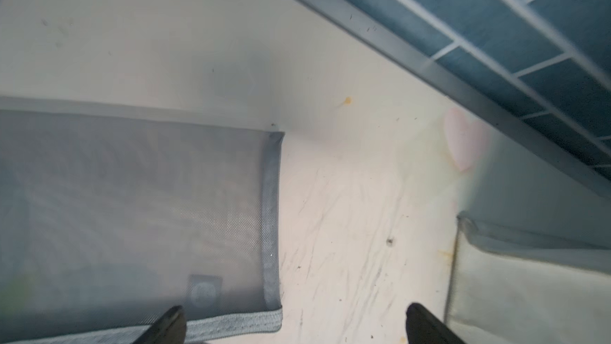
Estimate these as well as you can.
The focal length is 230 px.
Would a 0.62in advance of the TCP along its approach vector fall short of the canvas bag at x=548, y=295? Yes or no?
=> yes
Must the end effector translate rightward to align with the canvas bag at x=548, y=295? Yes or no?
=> yes
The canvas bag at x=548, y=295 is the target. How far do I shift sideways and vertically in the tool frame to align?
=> 6.4in to the right, 1.8in down
